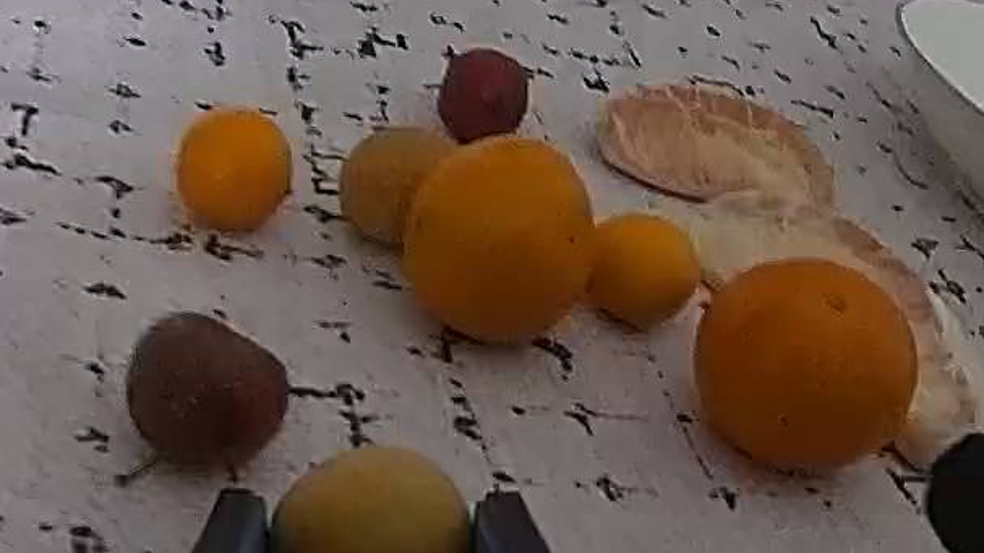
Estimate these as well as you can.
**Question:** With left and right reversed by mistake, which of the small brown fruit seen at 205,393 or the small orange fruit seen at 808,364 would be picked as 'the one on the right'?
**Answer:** the small brown fruit

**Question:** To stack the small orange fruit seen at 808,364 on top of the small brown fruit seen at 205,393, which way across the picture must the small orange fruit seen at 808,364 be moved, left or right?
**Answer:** left

